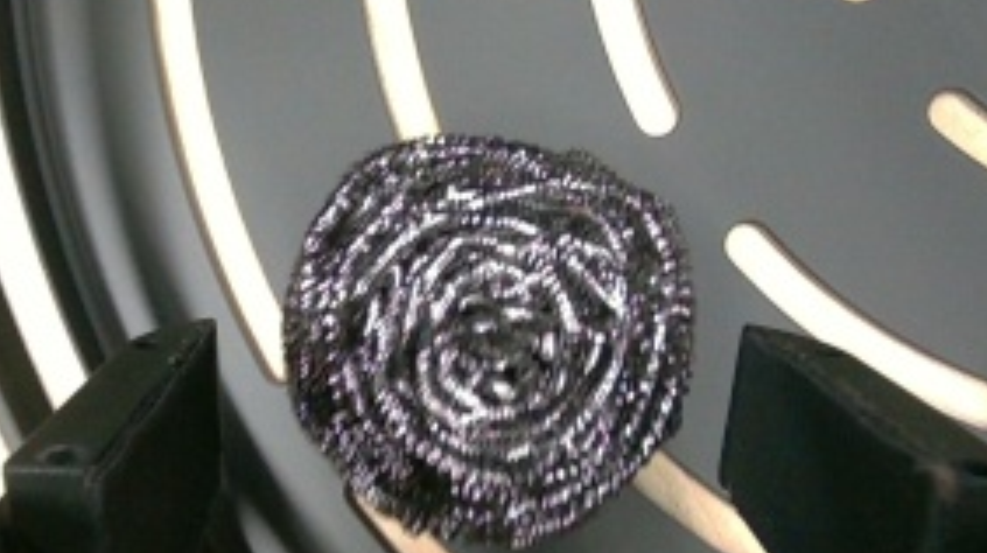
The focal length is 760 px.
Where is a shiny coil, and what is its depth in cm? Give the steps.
Location: (488, 299)
Opposite edges: (283, 315), (686, 363)
Size in the image = √((686 − 283)² + (363 − 315)²) = 406 px
Actual size ≈ 5.8 cm
Depth = focal length × actual size / size in the image = 760 × 5.8 / 406 = 10.9 cm
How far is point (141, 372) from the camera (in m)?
0.09
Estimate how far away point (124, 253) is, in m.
0.14
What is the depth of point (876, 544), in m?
0.07
